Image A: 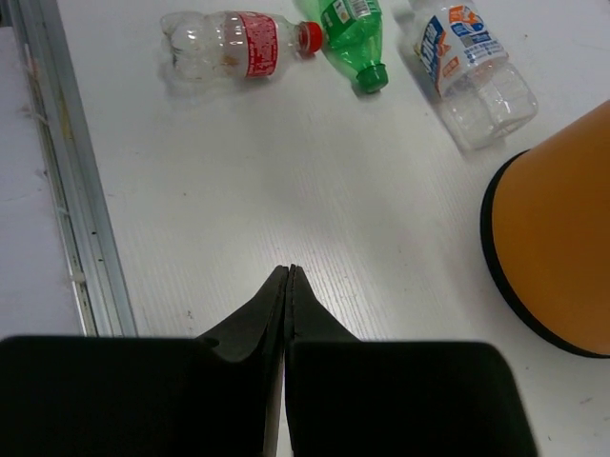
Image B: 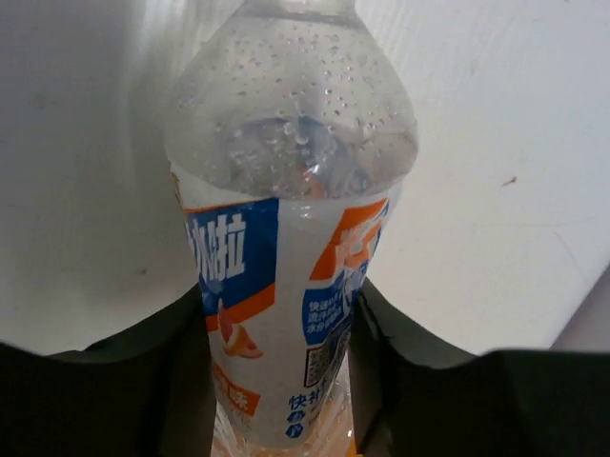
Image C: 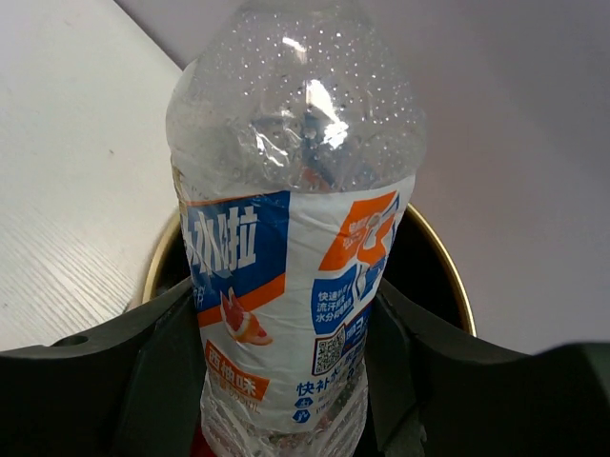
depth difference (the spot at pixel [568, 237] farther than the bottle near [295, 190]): 30.6 centimetres
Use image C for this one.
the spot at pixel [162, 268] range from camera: 18.3 centimetres
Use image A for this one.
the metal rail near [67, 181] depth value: 33.0 centimetres
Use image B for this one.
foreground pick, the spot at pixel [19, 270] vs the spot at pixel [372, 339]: The spot at pixel [372, 339]
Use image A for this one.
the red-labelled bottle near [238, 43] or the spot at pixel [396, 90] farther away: The spot at pixel [396, 90]
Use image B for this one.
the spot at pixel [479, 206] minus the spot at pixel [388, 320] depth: 11.3 centimetres
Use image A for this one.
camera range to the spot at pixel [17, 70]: 34.6 centimetres
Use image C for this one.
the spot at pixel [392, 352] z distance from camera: 8.9 centimetres
